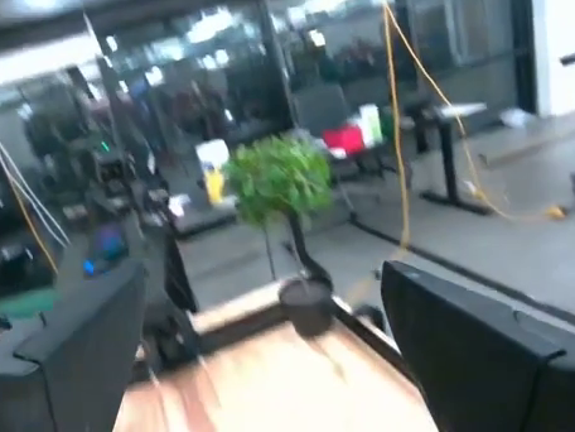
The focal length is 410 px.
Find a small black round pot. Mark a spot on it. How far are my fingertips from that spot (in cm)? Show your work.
Where the fingertips would meet: pixel (272, 274), depth ≈ 10.9 cm
Small black round pot: pixel (304, 297), depth ≈ 86.4 cm
Ahead = object depth - fingertip depth = 86.4 - 10.9 = 75.5 cm
Right of the fingertips ≈ 14.2 cm
Down from the fingertips ≈ 17.7 cm
Total distance = sqrt(ahead^2 + right^2 + down^2) = sqrt(75.5^2 + 14.2^2 + 17.7^2) = 78.8 cm
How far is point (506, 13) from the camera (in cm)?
431.9
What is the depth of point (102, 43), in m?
3.38
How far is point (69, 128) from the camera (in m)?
3.46
